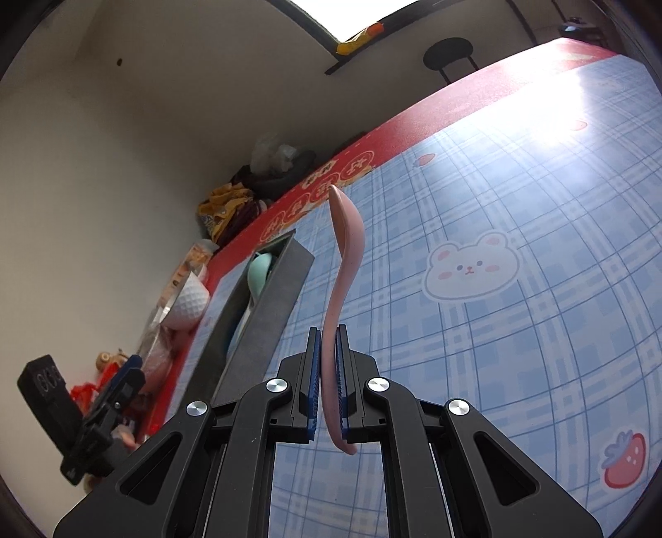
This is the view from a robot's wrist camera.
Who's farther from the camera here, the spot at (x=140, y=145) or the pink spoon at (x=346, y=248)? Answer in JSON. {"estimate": "spot at (x=140, y=145)"}
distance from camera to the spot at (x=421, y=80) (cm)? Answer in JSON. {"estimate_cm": 83.8}
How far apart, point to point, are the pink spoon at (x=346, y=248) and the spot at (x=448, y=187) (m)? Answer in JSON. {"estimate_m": 0.142}
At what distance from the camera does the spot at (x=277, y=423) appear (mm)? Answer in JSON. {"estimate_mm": 66}
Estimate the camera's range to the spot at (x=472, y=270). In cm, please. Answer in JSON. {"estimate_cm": 13.9}
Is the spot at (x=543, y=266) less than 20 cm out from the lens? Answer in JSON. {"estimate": true}
